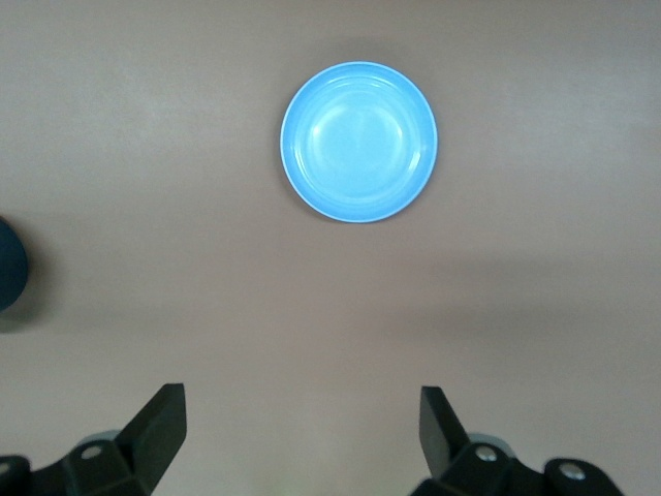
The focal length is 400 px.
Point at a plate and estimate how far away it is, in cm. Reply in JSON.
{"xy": [357, 141], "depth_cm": 52.6}
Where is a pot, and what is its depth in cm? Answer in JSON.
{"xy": [13, 262], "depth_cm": 53.6}
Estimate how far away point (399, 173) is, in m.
0.533
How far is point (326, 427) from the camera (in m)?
0.614
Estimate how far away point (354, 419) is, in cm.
61.1
